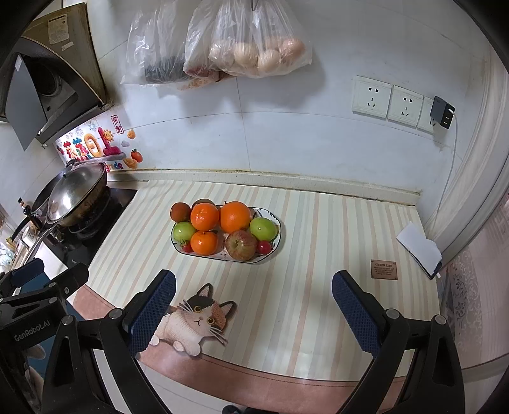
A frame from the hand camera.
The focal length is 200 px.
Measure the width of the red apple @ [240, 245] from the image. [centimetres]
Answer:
6.5 centimetres
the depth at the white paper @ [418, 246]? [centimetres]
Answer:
37.3 centimetres
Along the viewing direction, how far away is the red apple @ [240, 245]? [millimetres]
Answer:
384 millimetres
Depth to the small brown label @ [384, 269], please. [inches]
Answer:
14.6 inches
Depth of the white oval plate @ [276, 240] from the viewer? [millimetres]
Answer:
431 millimetres
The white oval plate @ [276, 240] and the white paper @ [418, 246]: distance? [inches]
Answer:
15.1 inches
